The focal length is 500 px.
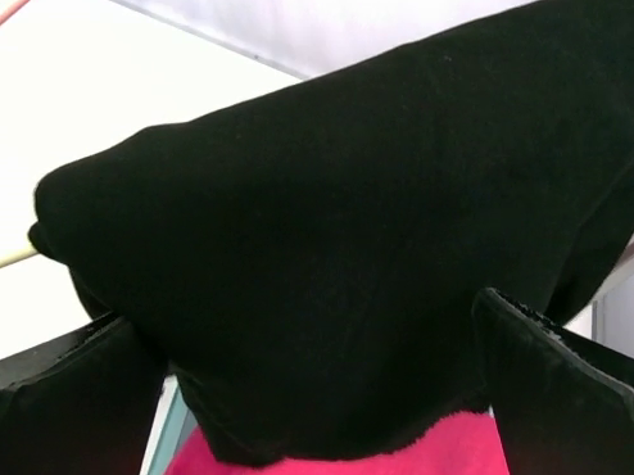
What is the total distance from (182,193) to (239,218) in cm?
1.3

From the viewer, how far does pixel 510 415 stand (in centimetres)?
12.0

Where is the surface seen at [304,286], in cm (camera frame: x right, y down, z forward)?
(-0.3, 1.2, 12.4)

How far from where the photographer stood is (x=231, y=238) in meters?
0.11

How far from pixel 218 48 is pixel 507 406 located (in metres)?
0.70

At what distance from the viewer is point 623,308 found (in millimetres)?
601

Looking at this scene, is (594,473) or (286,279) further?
(286,279)

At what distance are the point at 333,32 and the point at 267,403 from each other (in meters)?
0.62

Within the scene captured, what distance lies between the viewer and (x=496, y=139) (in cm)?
13.1

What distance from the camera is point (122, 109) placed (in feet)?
2.04

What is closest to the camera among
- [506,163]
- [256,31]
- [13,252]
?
[506,163]

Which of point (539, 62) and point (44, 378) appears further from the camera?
point (539, 62)

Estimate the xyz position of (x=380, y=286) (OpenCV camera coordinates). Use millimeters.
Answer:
(17, 13, 134)

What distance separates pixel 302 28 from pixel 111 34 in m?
0.26

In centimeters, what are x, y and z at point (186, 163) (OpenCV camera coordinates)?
(-2.8, -1.6, 10.8)

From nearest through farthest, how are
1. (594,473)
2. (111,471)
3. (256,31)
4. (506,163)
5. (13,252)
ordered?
1. (594,473)
2. (111,471)
3. (506,163)
4. (13,252)
5. (256,31)

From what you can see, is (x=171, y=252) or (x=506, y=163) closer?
(x=171, y=252)

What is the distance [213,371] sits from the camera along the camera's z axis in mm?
128

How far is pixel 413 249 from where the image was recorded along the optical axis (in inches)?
5.19

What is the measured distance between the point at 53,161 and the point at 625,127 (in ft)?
1.86

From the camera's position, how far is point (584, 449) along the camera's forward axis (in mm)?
84

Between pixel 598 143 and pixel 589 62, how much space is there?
0.03 meters

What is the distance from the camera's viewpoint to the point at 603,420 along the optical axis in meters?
0.08
